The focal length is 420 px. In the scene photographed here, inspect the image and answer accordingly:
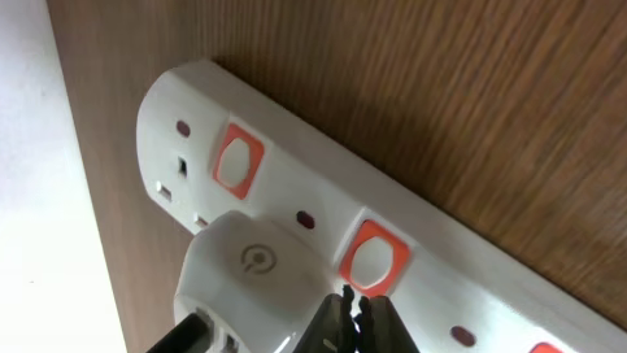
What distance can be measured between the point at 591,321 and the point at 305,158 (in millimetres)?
88

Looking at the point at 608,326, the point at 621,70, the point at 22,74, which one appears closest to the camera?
the point at 621,70

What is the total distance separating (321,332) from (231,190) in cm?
7.7

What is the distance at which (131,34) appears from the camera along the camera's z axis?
0.19m

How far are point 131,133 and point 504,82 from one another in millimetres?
197

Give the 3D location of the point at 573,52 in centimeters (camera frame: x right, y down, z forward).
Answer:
(5.7, -2.7, 8.6)

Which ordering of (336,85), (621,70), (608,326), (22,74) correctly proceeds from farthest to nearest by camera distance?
(22,74) → (336,85) → (608,326) → (621,70)

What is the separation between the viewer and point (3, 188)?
0.878 feet

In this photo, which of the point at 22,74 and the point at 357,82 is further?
the point at 22,74

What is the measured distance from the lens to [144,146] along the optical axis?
167 mm

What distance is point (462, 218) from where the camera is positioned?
12.3cm

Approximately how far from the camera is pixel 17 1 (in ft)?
0.71

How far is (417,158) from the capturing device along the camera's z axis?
0.12 meters

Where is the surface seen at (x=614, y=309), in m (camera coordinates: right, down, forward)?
(0.080, 0.036, 0.106)

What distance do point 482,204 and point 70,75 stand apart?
0.23 metres

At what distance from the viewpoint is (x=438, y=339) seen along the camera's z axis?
4.53 inches

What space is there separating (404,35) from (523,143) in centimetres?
4.2

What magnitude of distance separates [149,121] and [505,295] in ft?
0.43

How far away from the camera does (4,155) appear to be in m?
0.26

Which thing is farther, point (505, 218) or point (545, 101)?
point (505, 218)

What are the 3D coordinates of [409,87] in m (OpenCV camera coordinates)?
(0.027, -0.025, 0.115)

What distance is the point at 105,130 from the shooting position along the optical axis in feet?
0.83

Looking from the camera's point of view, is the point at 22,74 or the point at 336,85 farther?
the point at 22,74
